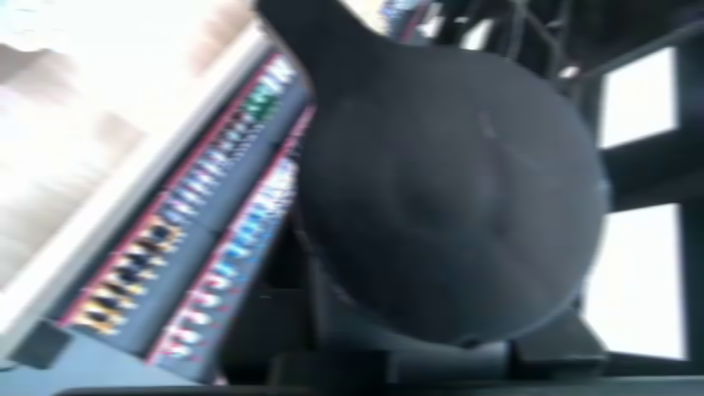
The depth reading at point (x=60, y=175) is 556 mm.
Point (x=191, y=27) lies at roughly 745 mm from the camera.
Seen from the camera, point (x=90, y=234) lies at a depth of 426 mm.
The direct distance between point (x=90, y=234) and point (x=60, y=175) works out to 207 mm.
